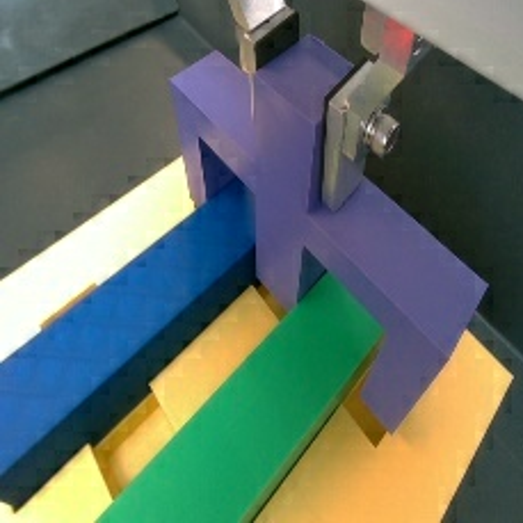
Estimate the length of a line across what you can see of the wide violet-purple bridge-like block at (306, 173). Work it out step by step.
True span ~ 15.6 cm
Edge pixels: (208, 55), (452, 349)
Span in pixels = sqrt((452 - 208)**2 + (349 - 55)**2) = 382 px
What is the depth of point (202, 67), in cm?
18.6
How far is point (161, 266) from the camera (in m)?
0.186
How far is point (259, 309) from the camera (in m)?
0.207
